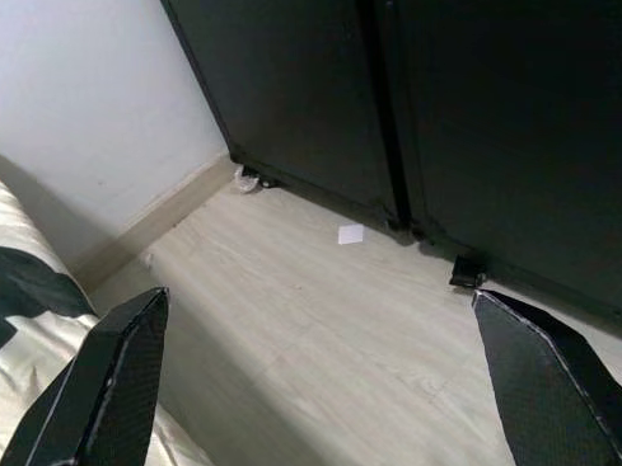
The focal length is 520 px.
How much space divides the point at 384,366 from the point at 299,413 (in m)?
0.149

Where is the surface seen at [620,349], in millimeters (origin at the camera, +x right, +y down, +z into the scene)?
(420, 160, 732)

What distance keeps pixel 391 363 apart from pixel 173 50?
0.715 metres

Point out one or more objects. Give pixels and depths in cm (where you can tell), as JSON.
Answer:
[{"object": "floor", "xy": [358, 321], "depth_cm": 88.2}, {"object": "dark wardrobe", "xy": [447, 93]}]

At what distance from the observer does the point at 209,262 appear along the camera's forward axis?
1.090 m

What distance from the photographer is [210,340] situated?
0.929m

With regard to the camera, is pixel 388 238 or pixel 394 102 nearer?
pixel 394 102

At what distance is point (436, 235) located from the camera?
2.666 ft

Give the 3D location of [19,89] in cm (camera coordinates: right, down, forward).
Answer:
(-49.3, -24.3, 84.8)

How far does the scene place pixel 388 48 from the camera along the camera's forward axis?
0.651 meters

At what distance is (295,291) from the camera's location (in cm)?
97.0

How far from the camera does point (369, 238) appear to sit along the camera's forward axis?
1.026 meters

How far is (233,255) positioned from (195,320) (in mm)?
174

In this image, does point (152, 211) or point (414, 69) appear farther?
point (152, 211)

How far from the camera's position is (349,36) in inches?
26.51

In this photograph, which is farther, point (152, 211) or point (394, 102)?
point (152, 211)

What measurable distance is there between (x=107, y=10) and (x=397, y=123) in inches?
22.12

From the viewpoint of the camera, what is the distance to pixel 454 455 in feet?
2.223
